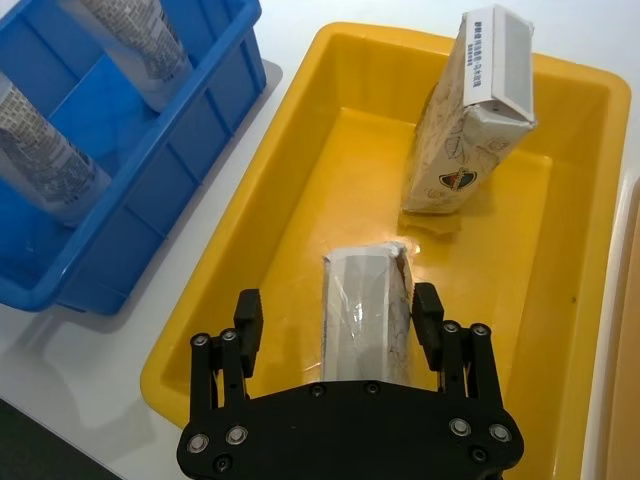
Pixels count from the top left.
Prompt: I want to know how far the yellow bin seen at (520,250) is from the camera. Use inches. Number only.
Response: 9.7

Prompt: What's the camera's distance to point (543,230), in inches? Number only.
Response: 9.6

Prompt: the carton seen at (366,320) further than 3 in from cam
True or false?
Response: true

